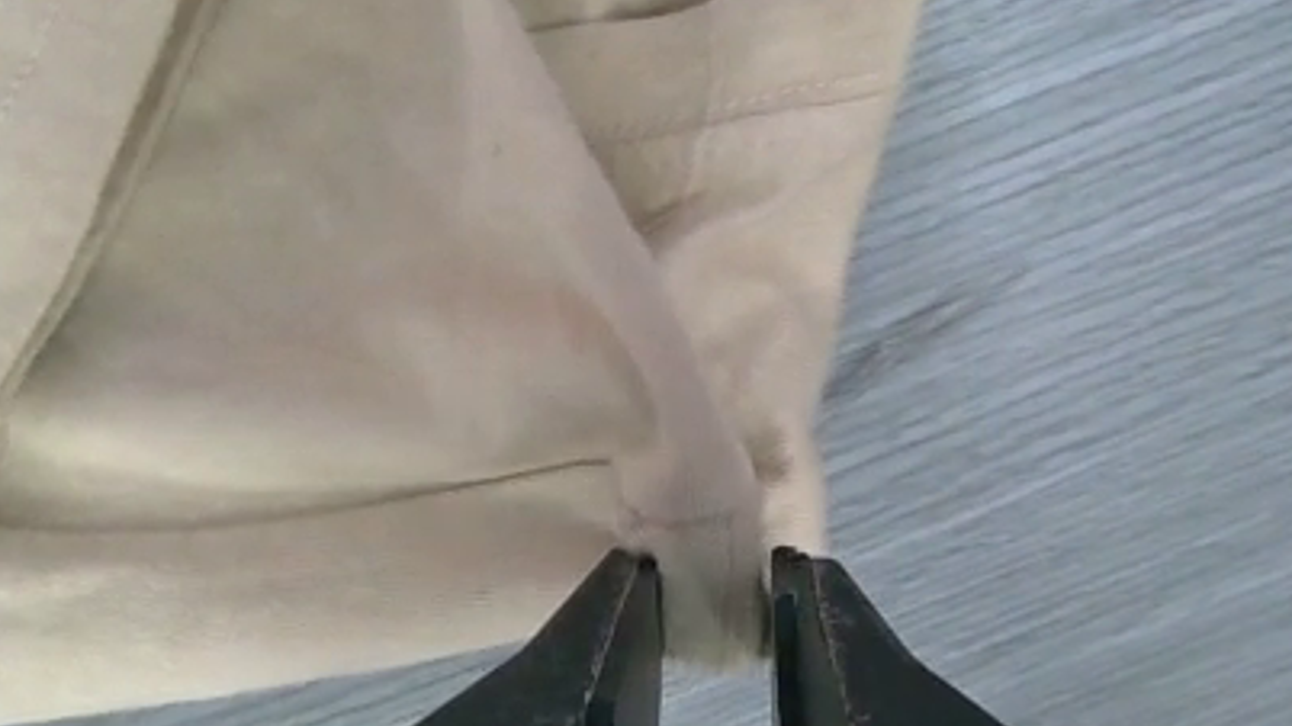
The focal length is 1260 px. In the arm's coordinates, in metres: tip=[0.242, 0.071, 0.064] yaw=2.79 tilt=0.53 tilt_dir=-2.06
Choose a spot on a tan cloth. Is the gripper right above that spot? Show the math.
Tan cloth: pixel (303, 110)
Spot straight below the gripper: (706, 465)
Offset right in the picture ≈ -0.055 m
Offset up in the picture ≈ 0.051 m
Picture right, in the arm's axes = (cos(yaw), sin(yaw)) = (cos(2.79), sin(2.79)) = (-0.939, 0.344)
Picture up, in the arm's axes = (-sin(yaw), cos(yaw)) = (-0.344, -0.939)
Move = offset right × picture right + offset up × picture up = -0.055 × (-0.939, 0.344) + 0.051 × (-0.344, -0.939) = (0.034, -0.067) m
Goal = tip + move = (0.242, 0.071) + (0.034, -0.067) = (0.276, 0.004) m
Length of the move = √(0.034² + (-0.067)²) = 0.075 m
Lined up (within 0.02 m)? 0.075 ≥ 0.02, so no
